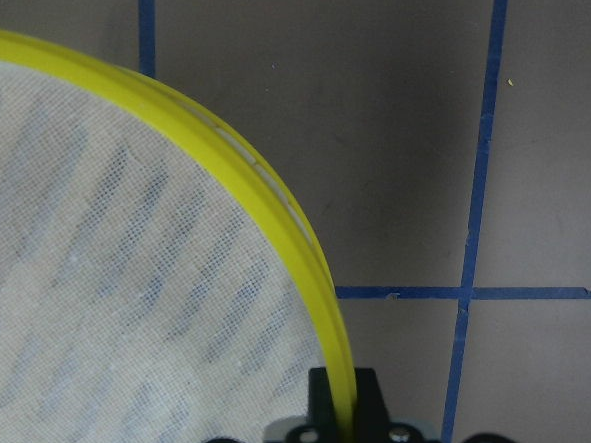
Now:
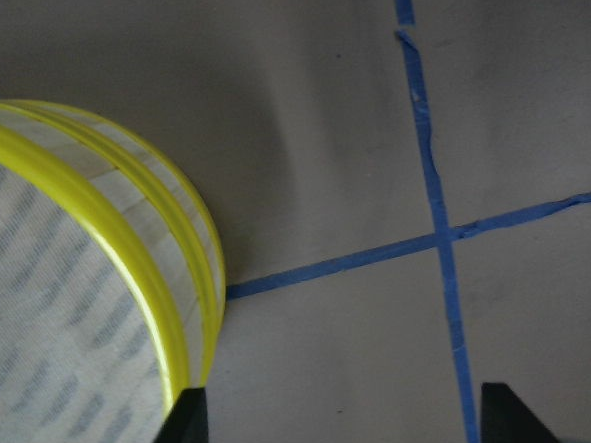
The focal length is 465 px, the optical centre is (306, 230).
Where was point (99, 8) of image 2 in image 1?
out of view
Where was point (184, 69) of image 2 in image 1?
out of view
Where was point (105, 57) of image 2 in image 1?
out of view
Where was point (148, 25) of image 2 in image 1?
out of view
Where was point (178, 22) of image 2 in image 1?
out of view
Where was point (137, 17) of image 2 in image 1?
out of view
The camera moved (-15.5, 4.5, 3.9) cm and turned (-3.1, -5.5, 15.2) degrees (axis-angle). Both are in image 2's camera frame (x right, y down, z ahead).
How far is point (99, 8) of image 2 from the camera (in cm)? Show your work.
Same point in image 1: out of view, so can't triangulate
Depth ≈ 25.7 cm
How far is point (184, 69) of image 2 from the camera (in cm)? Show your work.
Same point in image 1: out of view, so can't triangulate
Depth ≈ 26.9 cm
